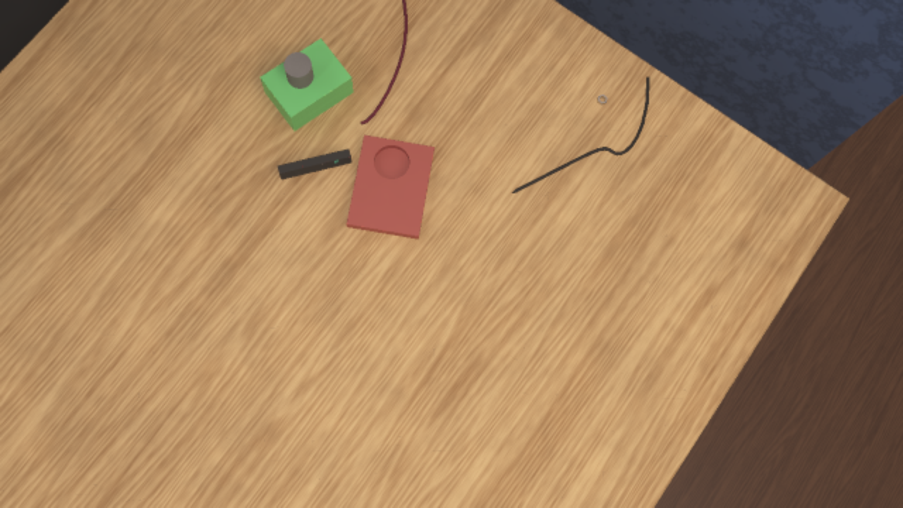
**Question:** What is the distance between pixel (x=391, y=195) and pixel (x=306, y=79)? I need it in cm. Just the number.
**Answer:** 15

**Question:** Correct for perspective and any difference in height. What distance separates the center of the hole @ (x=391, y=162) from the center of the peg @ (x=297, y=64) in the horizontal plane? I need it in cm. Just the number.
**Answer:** 13

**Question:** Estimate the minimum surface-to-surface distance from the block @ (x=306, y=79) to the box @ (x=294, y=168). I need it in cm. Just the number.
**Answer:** 4

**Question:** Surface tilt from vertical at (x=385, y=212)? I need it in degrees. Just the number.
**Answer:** 90

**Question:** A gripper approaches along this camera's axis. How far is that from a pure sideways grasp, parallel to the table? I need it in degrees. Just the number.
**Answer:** 75

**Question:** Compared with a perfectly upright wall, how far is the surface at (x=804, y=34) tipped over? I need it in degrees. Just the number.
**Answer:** 0

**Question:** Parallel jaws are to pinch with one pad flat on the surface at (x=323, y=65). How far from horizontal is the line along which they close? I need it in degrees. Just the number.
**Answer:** 90

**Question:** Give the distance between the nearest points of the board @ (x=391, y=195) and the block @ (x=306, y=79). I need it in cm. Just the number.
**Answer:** 5

